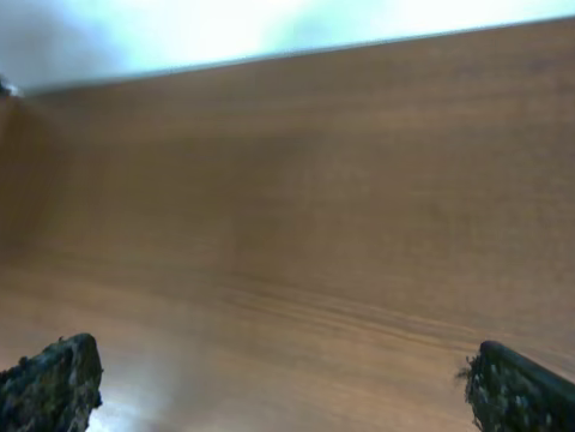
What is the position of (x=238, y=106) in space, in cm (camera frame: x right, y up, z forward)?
(-8.5, 19.3, 68.5)

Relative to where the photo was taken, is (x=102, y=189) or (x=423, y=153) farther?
(x=102, y=189)

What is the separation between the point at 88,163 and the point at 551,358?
0.856m

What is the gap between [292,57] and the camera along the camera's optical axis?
0.668 metres

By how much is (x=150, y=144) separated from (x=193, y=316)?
361 mm

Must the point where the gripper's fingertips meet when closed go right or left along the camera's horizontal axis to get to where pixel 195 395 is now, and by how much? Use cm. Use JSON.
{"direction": "left", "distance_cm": 12.7}

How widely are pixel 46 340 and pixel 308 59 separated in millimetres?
680

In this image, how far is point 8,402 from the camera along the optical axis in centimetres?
6.5

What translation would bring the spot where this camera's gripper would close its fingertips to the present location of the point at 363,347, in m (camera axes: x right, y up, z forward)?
(0.090, -0.121, 0.366)

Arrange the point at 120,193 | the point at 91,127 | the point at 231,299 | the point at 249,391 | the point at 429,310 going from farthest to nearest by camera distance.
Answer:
the point at 91,127 > the point at 120,193 > the point at 231,299 > the point at 249,391 > the point at 429,310

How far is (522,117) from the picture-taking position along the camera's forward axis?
468mm

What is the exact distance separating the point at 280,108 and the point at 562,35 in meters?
0.394

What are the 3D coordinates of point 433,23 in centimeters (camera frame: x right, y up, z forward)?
(20.6, 27.2, 54.3)

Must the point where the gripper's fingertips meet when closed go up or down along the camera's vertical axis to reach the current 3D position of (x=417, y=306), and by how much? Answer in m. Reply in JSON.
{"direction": "down", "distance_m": 0.070}

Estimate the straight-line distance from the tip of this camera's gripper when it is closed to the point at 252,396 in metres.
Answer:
0.453

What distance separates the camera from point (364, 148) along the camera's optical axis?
1.800ft

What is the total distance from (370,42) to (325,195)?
0.257 m

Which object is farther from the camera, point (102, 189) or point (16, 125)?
point (16, 125)

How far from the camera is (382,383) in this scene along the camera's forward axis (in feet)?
1.440

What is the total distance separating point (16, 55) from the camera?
2.618 ft

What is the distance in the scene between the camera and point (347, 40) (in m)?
0.604

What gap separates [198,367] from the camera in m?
0.548

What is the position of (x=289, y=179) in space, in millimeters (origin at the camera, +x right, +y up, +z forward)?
(3, 55, 587)

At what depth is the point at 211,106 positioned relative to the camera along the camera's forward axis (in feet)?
2.351

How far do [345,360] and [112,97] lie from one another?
758 millimetres

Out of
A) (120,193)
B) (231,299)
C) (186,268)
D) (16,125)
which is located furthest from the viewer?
(16,125)

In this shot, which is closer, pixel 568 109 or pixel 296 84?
pixel 568 109
